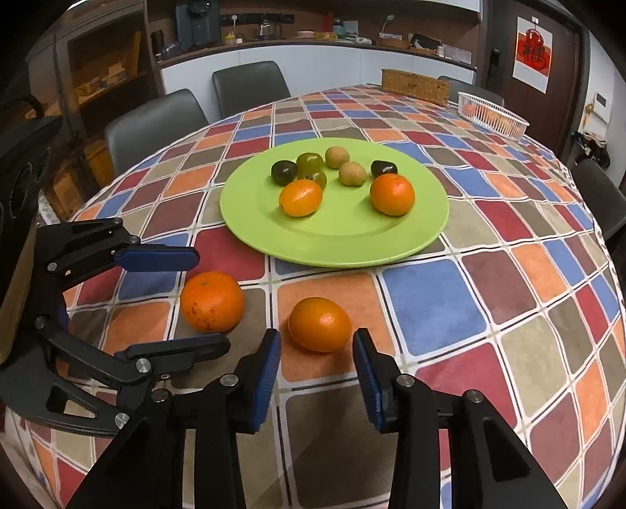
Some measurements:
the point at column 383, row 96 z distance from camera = 619 mm
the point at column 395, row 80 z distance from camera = 645 mm
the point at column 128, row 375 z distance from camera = 71 mm
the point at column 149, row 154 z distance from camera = 617 mm
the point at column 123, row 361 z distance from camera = 74 mm
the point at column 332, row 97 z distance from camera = 586 mm
